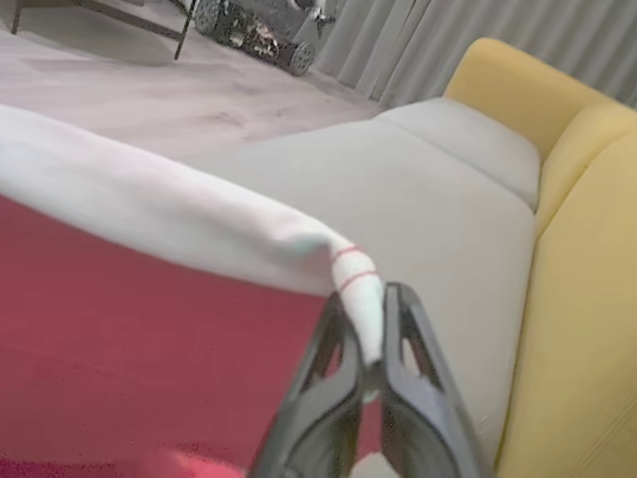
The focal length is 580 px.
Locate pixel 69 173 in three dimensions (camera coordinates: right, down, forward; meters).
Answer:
(-0.049, -0.013, 0.120)

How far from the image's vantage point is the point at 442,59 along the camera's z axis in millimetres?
3661

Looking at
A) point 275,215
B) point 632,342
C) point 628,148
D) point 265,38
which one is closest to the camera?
point 275,215

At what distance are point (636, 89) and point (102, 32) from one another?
285.3cm

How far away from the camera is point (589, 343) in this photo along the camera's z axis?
600 mm

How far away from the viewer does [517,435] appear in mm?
631

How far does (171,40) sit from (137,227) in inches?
117.20

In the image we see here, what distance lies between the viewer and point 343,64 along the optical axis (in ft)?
12.74

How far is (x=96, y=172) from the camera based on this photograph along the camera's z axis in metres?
0.12

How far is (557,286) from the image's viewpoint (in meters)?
0.89

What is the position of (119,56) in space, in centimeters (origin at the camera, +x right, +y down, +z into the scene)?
(-75.9, -70.2, 233.0)

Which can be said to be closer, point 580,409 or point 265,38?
point 580,409

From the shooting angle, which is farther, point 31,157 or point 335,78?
point 335,78

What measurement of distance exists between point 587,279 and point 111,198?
29.60 inches

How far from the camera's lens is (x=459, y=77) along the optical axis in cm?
287.3

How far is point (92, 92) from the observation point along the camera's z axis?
1.89 m

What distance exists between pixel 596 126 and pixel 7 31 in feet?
6.39
